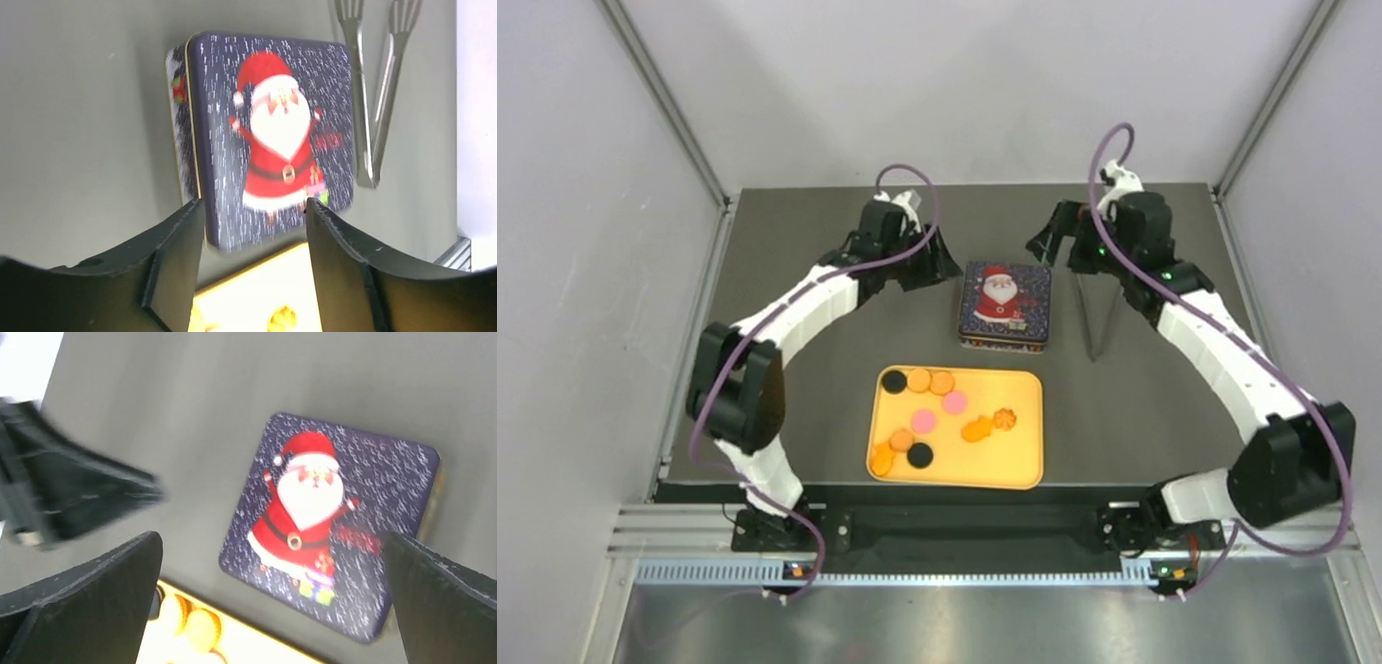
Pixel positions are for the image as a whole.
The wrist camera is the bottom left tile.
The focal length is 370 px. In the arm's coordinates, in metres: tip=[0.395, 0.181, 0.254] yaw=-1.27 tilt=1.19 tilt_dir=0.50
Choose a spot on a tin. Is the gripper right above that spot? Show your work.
Tin: pixel (328, 524)
Where the gripper would land: (372, 566)
Offset right in the image ≈ -0.036 m
Offset up in the image ≈ 0.037 m
Image right, in the arm's axes = (cos(yaw), sin(yaw)) = (cos(-1.27), sin(-1.27)) = (0.296, -0.955)
Image up, in the arm's axes = (-sin(yaw), cos(yaw)) = (0.955, 0.296)
Move = offset right · image right + offset up · image up = -0.036 · (0.296, -0.955) + 0.037 · (0.955, 0.296) = (0.025, 0.045) m
Goal = tip + move = (0.395, 0.181) + (0.025, 0.045) = (0.420, 0.226) m
Length of the move = √(0.025² + 0.045²) = 0.051 m
Lined up (within 0.02 m)? 0.051 ≥ 0.02, so no
